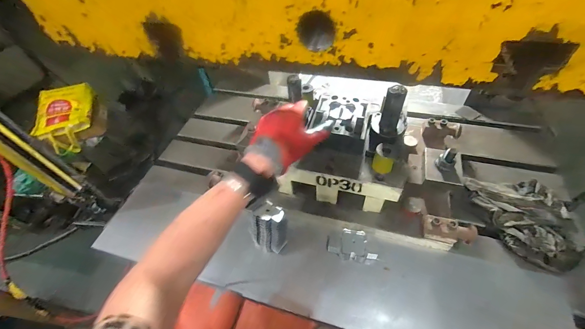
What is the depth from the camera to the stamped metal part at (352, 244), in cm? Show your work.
Opposite edges: (326, 244), (378, 253)
Physical size across the line of sight: about 11.6 cm
Size in pixels = sqrt((378 - 326)^2 + (253 - 244)^2) = 53 px
Focal length: about 260 px
Depth = focal length * physical size / size in pixels = 260 * 11.6 / 53 = 56.9 cm
